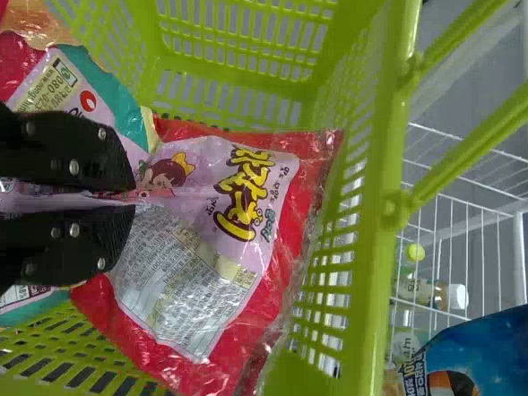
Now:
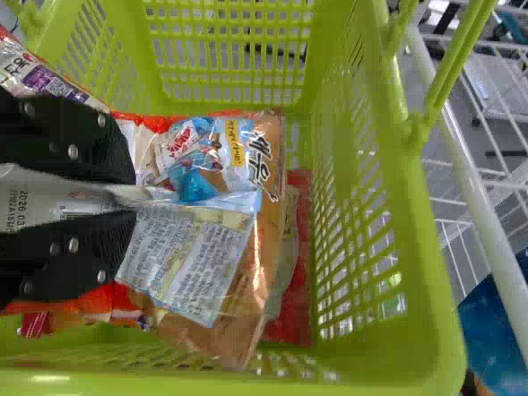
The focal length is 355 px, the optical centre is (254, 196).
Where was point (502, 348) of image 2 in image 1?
[508, 376]
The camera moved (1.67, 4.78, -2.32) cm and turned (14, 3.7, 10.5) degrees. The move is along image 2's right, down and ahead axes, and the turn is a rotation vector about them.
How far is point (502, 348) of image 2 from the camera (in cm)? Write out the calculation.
Match in image 1: (508, 376)
Lens distortion: small
With the camera's turn undone = (508, 376) rotated by (-14, -3.7, -10.5) degrees = (549, 432)
Disparity in y = 432 − 348 = 84 px
Pixels from centre = 432 − 196 = 236 px
Depth = (focal length × move down − pixels from centre × move ahead) ÷ disparity = (355 × 4.78 − 236 × (-2.32)) ÷ 84 = (1696.9 − (-547.52)) ÷ 84 = 2244.42 ÷ 84 = 26.7 cm
